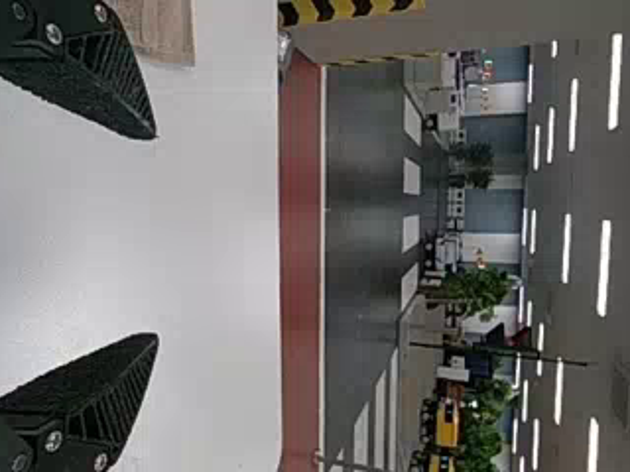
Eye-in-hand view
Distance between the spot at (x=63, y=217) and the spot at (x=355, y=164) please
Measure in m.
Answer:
roughly 3.8 meters
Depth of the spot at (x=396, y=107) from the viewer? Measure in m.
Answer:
5.8 meters from the camera.
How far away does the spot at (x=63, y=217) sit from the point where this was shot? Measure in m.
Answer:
0.3 meters or so.
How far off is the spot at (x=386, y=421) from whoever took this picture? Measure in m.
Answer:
I'd estimate 5.6 meters.
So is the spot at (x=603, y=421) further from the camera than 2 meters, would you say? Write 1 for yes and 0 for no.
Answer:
1
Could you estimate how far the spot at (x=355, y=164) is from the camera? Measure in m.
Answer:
About 4.0 meters.
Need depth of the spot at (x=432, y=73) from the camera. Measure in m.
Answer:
About 7.2 meters.
